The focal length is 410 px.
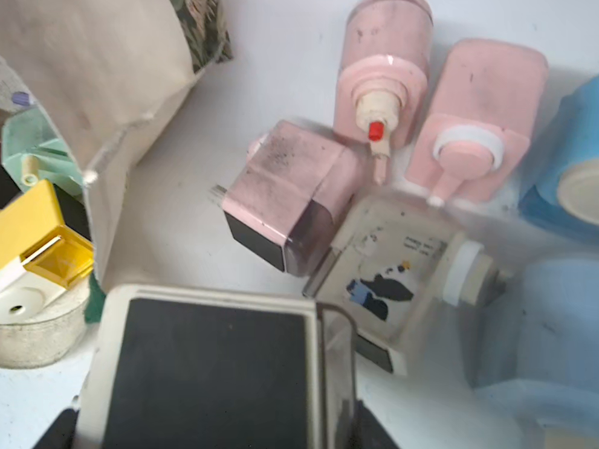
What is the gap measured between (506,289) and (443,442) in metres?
0.09

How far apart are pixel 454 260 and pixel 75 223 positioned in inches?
8.89

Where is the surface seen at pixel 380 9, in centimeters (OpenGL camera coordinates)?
(4.9, 12.9, -27.0)

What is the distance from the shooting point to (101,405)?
0.235 ft

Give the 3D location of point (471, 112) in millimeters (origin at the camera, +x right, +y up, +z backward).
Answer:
(92, 60, -252)

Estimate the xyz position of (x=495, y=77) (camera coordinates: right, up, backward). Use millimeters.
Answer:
(107, 80, -258)

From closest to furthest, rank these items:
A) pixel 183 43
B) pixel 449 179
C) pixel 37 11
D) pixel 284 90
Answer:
1. pixel 37 11
2. pixel 183 43
3. pixel 449 179
4. pixel 284 90

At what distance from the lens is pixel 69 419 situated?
81 mm

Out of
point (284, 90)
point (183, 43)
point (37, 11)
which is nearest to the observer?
point (37, 11)

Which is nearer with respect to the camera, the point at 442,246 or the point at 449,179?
the point at 442,246

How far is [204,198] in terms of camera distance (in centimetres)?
31.7

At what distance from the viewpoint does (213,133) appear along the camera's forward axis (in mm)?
343

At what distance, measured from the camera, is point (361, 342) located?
239 mm

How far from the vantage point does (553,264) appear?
216 mm

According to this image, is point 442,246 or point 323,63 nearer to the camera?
point 442,246

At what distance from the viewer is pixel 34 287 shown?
238mm

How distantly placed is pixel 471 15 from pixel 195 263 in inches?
12.35

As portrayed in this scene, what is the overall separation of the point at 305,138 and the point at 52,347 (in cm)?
22.3

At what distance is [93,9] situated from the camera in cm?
17.8

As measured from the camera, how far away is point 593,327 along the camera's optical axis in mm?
197

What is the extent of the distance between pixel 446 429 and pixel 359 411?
18.7 centimetres

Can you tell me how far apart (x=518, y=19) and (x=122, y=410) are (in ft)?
1.40

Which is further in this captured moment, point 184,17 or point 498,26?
point 498,26
